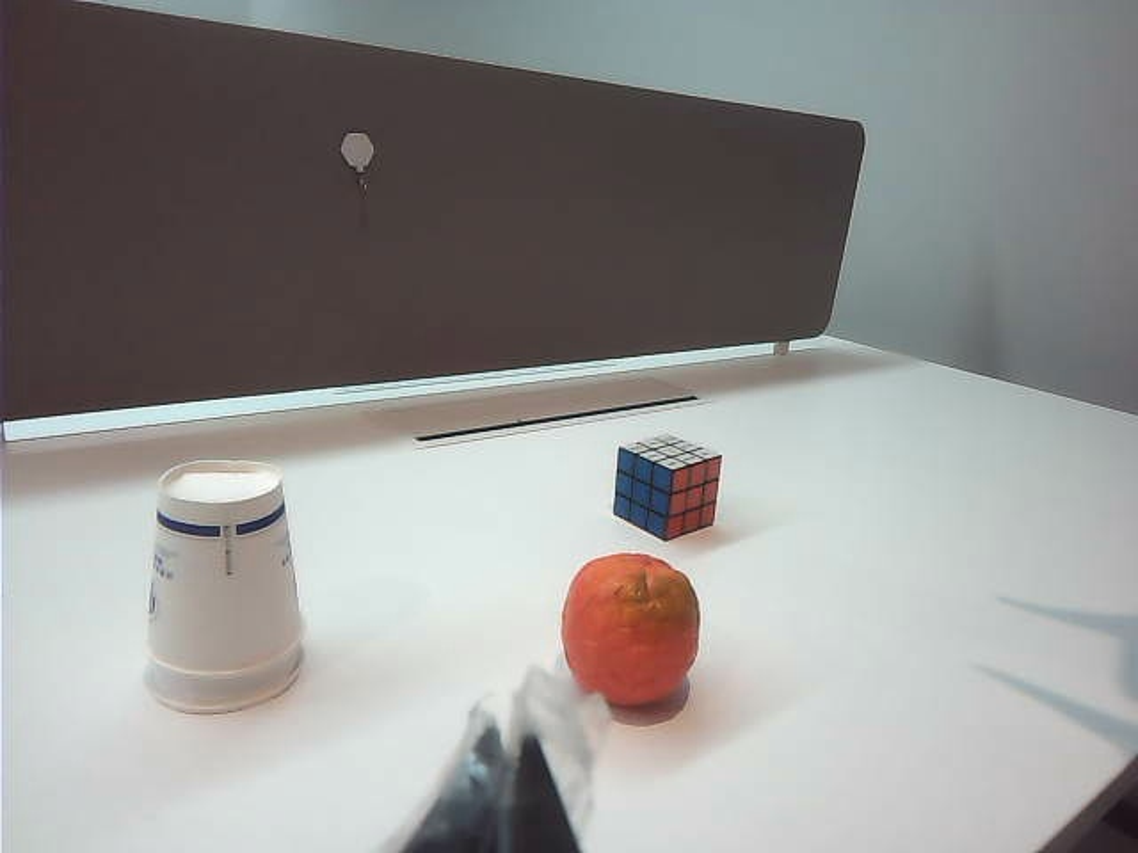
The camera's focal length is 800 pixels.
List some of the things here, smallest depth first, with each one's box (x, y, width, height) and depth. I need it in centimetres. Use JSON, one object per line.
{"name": "white paper cup", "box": [146, 460, 156, 253], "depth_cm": 37.6}
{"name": "orange fruit", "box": [562, 553, 139, 153], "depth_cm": 38.7}
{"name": "Rubik's cube", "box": [613, 435, 109, 105], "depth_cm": 58.4}
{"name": "dark desk divider panel", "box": [4, 0, 858, 419], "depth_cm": 68.7}

